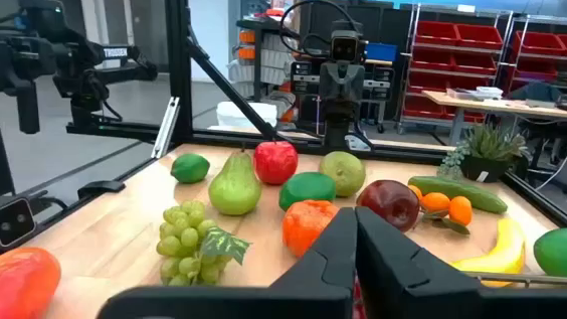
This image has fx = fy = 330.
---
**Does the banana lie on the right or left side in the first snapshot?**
Right.

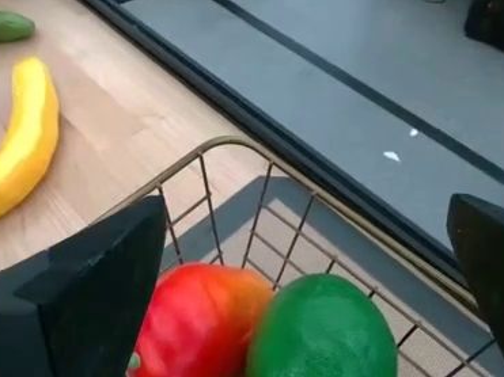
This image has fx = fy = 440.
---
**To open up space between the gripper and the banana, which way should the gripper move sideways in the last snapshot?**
Right.

